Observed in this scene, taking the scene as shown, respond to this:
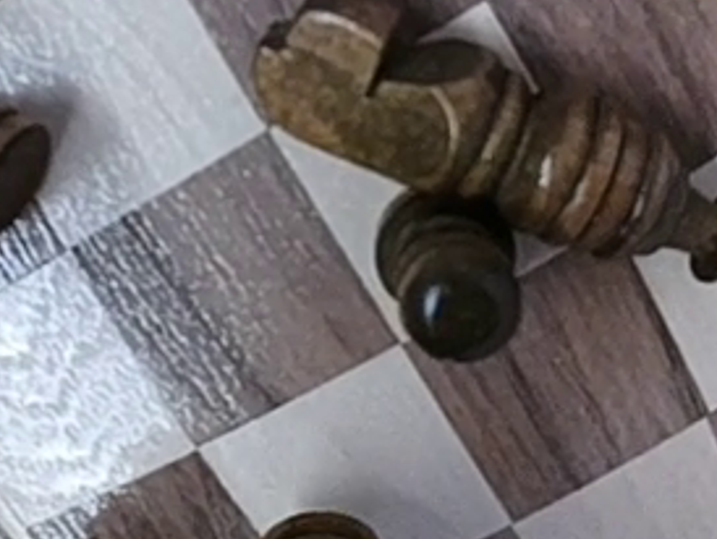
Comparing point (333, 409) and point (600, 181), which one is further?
point (333, 409)

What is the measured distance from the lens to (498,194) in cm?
9.1

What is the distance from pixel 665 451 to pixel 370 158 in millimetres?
58

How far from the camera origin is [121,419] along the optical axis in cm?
11.3

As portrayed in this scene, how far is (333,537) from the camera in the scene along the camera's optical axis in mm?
103

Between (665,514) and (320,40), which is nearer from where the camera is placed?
(320,40)

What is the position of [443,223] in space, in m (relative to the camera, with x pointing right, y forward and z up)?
(0.009, 0.093, 0.005)

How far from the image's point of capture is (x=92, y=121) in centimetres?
10.2

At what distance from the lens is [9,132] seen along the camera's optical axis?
9.0cm

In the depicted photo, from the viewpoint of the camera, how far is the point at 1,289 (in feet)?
0.354

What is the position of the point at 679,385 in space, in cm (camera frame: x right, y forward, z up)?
(4.1, 11.1, -1.6)

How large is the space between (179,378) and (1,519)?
0.120ft

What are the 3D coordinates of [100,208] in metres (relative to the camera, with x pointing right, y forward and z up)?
(-0.031, 0.105, 0.007)

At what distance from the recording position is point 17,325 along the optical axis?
109 mm

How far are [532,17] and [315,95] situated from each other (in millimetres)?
28

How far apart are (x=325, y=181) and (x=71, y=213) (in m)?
0.031

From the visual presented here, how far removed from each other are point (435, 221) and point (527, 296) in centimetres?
2.0

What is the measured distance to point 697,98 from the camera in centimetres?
10.0

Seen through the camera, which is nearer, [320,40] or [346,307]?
[320,40]

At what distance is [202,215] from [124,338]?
0.76 inches

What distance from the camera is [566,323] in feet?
0.355
